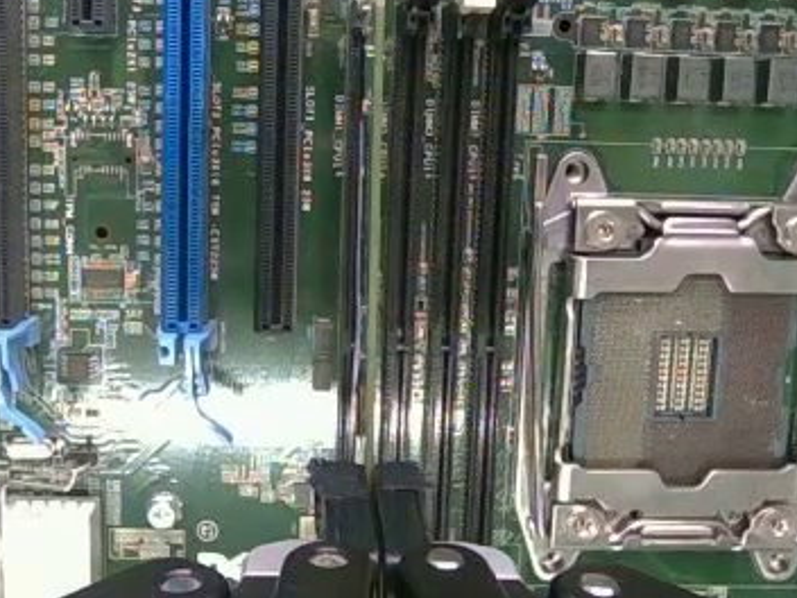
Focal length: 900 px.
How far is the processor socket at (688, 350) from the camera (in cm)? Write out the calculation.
Actual size ≈ 8.3 cm
Opposite edges: (687, 546), (690, 199)
Apparent size = √((690 − 687)² + (546 − 199)²) = 347 px
Distance = focal length × actual size ÷ apparent size = 900 × 8.3 ÷ 347 = 21.5 cm
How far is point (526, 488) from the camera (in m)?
0.21
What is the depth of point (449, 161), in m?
0.20
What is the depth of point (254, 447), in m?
0.21
